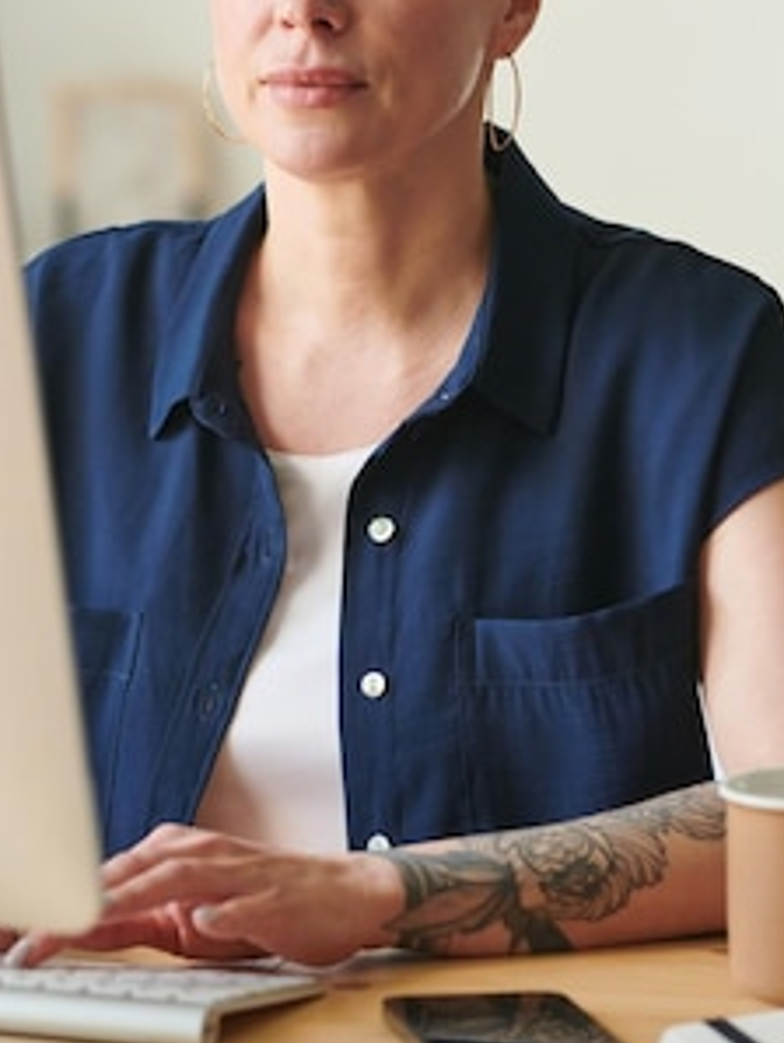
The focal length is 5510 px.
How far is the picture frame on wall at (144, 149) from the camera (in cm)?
643.5
